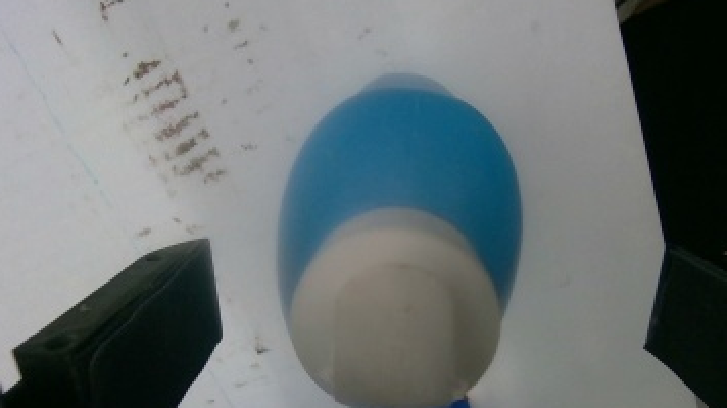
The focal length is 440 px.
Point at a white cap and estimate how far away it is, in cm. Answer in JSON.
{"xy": [397, 307], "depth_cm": 5.6}
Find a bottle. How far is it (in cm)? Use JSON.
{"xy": [399, 233], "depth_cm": 6.4}
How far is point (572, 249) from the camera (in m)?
0.26
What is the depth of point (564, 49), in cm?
22.7
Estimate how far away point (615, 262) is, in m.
0.26
